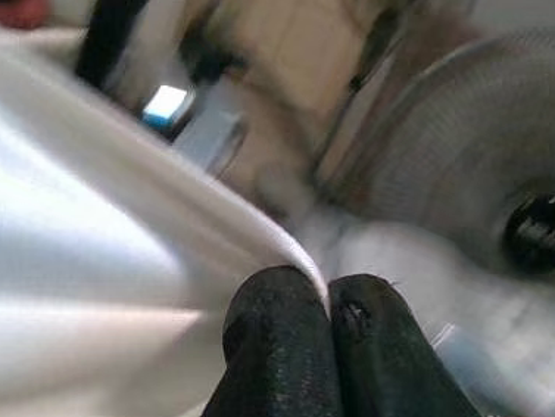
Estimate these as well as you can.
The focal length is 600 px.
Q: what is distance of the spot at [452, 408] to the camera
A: Approx. 64 mm.
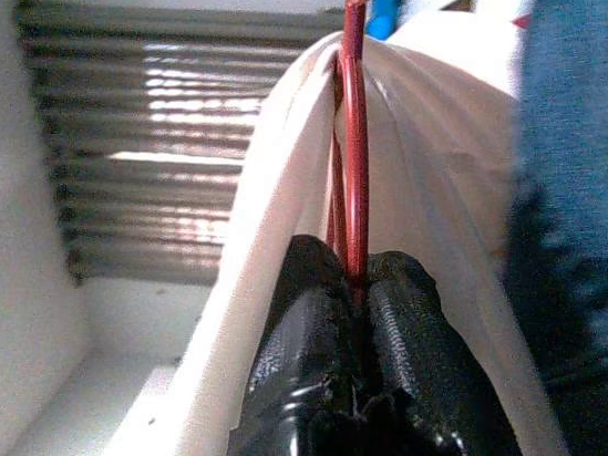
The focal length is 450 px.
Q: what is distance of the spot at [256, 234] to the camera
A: Approx. 88 mm.
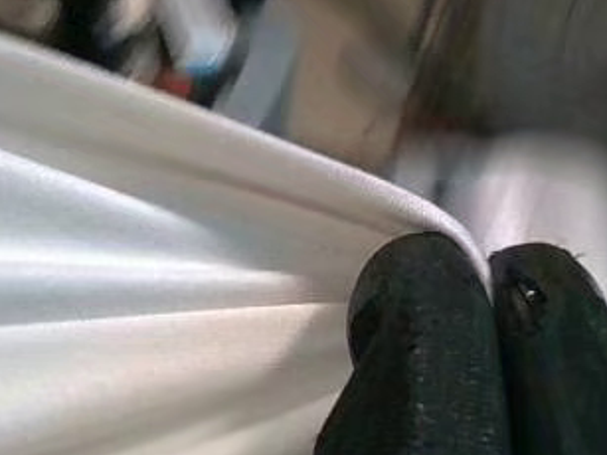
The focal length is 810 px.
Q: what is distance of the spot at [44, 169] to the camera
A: Approx. 105 mm.
